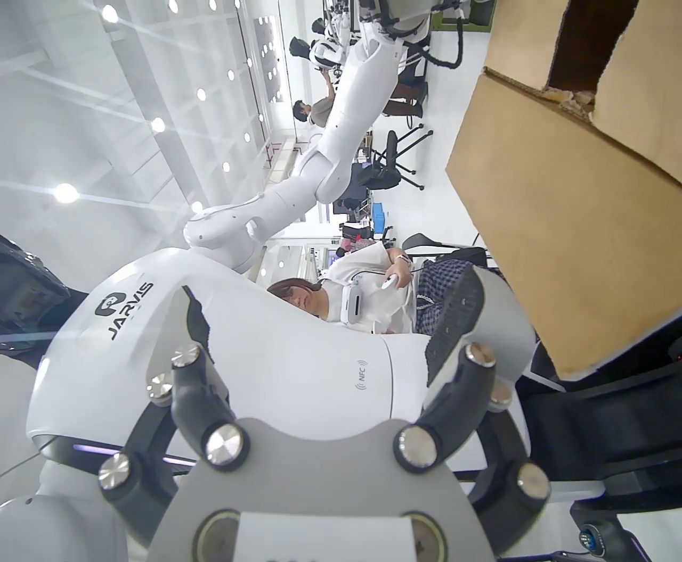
Query: does the spot at (269, 369) sit further than 0.4 metres away from the lens
Result: no
Query: Looking at this photo, what's the depth of the spot at (485, 366) (m)? Answer in a sentence.
Result: I'd say 0.07 metres.
Query: Estimate the distance from the camera to the spot at (413, 205). Measure in m. Answer in a sentence.
Result: The spot at (413, 205) sits about 3.26 metres away.
Query: the spot at (86, 244) further than 2 metres from cam
Result: yes
Query: Less than 20 metres from the camera: is that where the spot at (286, 140) is?
Result: yes
Query: Need depth of the spot at (423, 113) from the camera. Measure in m. Answer in a sentence.
Result: That's 2.83 metres.
